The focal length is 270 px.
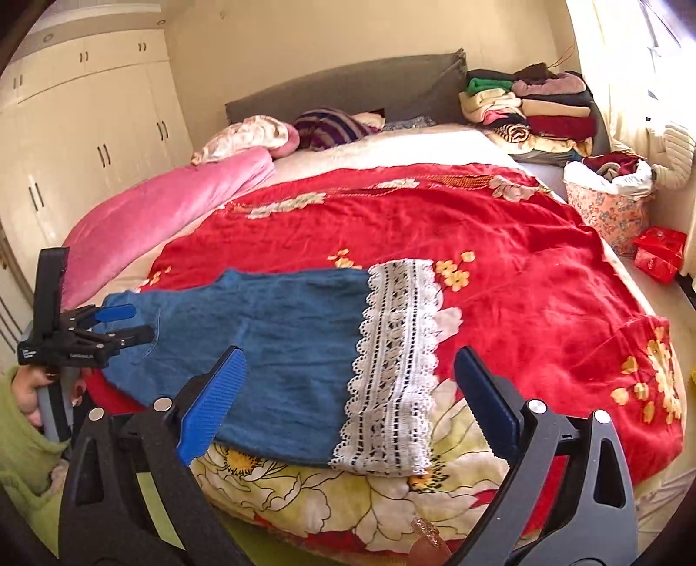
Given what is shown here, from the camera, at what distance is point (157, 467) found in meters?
0.041

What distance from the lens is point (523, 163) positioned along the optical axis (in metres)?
1.213

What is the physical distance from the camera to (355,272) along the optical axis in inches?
11.92

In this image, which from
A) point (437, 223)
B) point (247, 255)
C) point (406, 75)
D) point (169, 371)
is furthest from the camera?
point (406, 75)

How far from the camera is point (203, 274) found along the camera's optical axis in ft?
1.408

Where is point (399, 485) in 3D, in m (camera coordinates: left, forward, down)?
(-0.035, 0.139, 0.140)

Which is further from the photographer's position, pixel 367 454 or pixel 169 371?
pixel 169 371

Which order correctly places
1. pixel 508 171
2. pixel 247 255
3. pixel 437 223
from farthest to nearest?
pixel 508 171, pixel 247 255, pixel 437 223

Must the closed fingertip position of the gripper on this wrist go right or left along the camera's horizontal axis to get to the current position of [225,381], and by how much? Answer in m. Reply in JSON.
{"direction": "left", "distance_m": 0.050}

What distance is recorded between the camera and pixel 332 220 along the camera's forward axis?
48.7 centimetres

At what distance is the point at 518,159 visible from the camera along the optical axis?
1217 mm

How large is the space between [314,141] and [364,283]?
1.529 metres

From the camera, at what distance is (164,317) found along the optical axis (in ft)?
1.076

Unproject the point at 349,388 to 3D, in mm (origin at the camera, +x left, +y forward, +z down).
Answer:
(-2, 204, 89)

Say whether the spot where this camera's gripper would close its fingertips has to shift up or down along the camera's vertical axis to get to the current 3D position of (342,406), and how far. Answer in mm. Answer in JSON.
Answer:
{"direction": "down", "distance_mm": 64}

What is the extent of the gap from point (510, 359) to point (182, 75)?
3593 millimetres

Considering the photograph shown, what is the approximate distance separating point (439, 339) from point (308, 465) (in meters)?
0.154

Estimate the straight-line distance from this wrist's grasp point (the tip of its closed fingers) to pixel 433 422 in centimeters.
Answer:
10.3

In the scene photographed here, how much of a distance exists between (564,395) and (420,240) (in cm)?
26.9

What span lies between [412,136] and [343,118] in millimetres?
535

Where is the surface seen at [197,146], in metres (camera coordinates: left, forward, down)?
(1.760, 2.504, -1.530)

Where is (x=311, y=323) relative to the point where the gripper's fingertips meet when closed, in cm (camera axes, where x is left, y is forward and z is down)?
(3.9, 14.2, 1.0)

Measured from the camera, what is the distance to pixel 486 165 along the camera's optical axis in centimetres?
62.5

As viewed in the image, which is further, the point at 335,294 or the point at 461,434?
the point at 335,294

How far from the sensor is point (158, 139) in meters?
2.040

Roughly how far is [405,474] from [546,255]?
296 mm

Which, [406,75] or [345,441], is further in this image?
[406,75]
